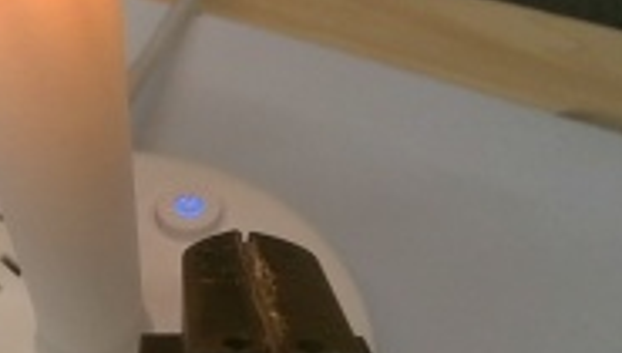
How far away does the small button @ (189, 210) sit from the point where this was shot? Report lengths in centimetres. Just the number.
17.0

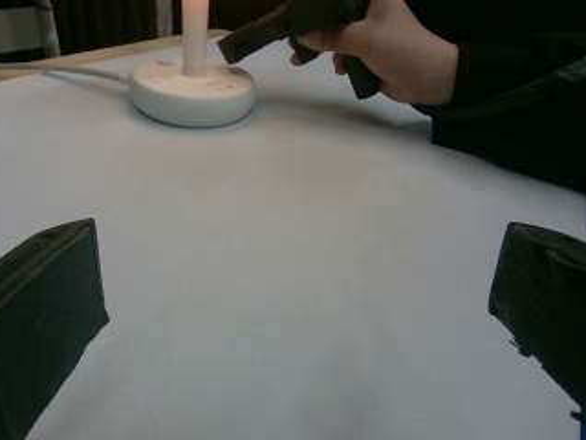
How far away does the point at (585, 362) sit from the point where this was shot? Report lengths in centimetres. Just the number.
7.3

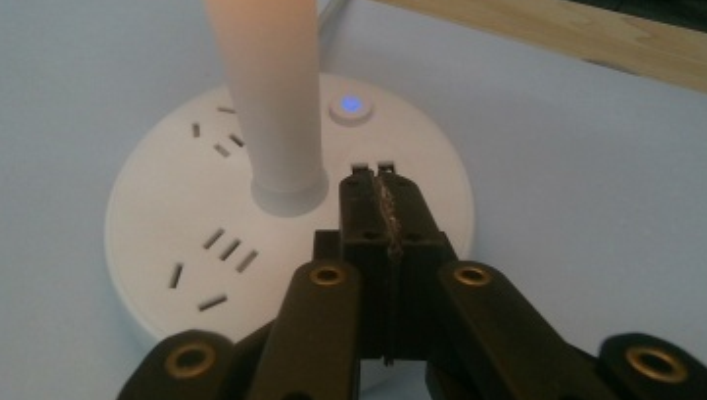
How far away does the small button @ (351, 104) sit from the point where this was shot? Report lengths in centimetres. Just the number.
15.5

